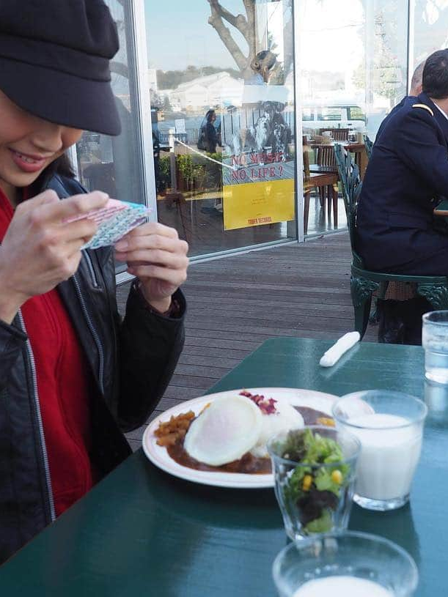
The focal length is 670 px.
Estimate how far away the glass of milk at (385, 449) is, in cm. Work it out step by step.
Endpoints: (380, 390), (380, 511)
True size ≈ 16.1 cm
Size in the image = 511 - 390 = 121 px
Depth = focal length · true size / size in the image = 670 · 16.1 / 121 = 89.1 cm
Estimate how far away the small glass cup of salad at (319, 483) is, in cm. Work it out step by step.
Endpoints: (313, 426), (313, 536)
True size ≈ 13.3 cm
Size in the image = 536 - 426 = 110 px
Depth = focal length · true size / size in the image = 670 · 13.3 / 110 = 81.0 cm
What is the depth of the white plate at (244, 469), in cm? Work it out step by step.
Endpoints: (150, 423), (325, 423)
True size ≈ 28.4 cm
Size in the image = 325 - 150 = 175 px
Depth = focal length · true size / size in the image = 670 · 28.4 / 175 = 108.7 cm
